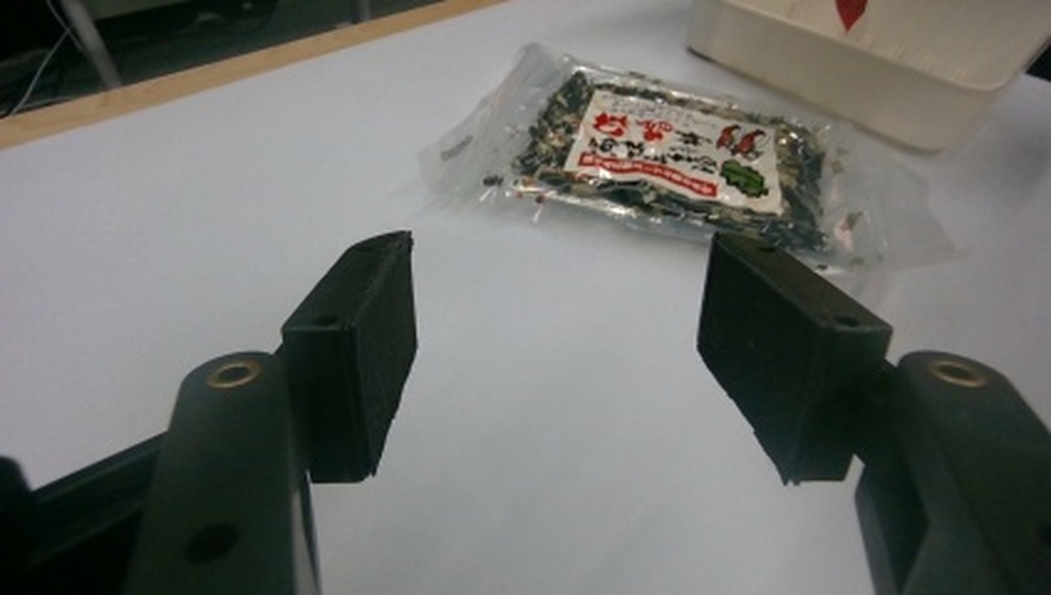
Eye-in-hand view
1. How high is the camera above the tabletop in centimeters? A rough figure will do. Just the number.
19
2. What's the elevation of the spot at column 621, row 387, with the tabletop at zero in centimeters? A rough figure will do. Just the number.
0
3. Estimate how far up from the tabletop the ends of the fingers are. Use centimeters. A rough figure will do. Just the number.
11
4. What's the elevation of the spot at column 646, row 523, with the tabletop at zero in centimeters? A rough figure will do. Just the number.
0
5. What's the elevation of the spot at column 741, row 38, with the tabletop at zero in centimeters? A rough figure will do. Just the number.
3
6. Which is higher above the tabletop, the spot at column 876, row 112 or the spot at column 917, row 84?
spot at column 917, row 84
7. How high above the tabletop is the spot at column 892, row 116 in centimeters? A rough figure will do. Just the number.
2
